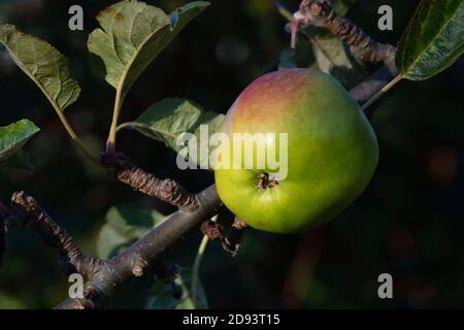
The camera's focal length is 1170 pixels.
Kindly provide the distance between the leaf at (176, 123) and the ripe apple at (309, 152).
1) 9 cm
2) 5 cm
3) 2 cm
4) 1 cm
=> 1
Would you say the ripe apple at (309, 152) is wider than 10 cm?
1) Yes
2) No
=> 2
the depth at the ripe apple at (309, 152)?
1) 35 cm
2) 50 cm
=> 2
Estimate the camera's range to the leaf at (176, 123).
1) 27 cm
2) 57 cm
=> 2
